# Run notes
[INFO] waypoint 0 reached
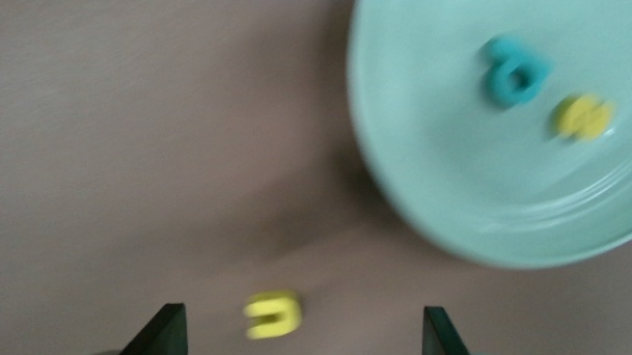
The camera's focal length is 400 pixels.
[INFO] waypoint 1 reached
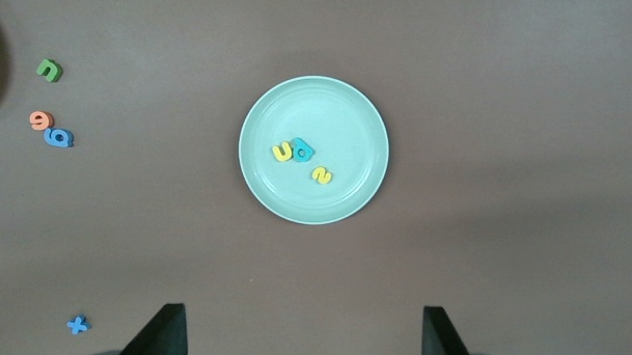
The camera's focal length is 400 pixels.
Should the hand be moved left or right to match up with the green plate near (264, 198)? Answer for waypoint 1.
left

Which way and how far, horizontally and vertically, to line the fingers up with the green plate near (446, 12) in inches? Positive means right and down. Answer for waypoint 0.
(2.4, -5.0)

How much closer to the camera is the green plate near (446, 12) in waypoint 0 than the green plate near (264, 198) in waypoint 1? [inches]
14.7

